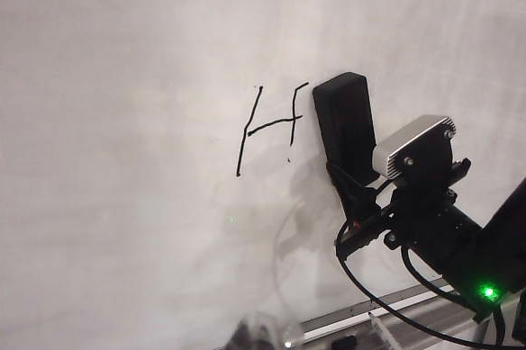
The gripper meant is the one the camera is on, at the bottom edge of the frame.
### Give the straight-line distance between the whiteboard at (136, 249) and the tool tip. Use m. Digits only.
0.298

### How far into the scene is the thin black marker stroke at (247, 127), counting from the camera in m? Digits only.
0.378

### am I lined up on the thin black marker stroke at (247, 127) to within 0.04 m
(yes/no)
no

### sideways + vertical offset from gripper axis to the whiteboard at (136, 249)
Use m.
0.128 left, then 0.155 down

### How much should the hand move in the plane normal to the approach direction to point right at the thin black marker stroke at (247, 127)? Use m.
0.033 left, then 0.066 down

